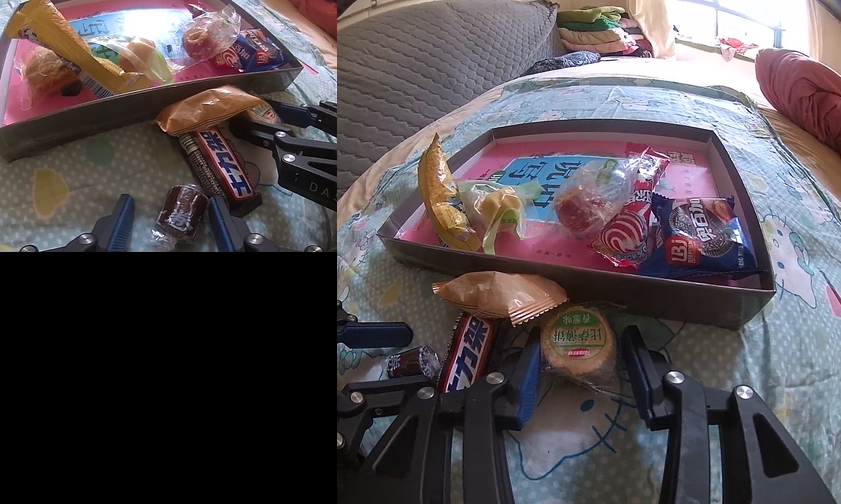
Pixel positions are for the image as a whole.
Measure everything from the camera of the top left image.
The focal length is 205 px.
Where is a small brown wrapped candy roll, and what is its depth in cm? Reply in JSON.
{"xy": [181, 215], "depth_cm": 10.5}
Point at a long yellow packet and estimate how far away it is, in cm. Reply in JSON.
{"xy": [68, 43], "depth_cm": 10.3}
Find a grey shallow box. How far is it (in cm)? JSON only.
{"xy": [71, 132], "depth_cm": 12.4}
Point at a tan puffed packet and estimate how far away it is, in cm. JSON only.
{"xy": [207, 107], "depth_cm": 13.2}
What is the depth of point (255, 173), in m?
0.15
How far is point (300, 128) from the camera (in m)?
0.18
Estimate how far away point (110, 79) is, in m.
0.12
